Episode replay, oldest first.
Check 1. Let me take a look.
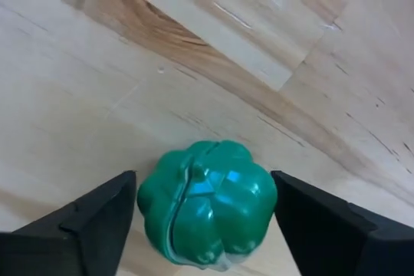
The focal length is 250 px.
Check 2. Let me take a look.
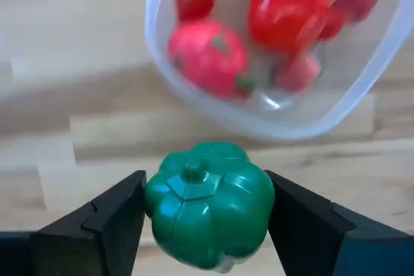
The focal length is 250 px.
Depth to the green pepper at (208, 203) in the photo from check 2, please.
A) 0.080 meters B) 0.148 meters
A) 0.080 meters
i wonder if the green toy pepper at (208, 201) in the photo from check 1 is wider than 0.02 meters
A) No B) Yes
B) Yes
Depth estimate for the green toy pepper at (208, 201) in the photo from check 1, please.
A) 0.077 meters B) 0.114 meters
A) 0.077 meters
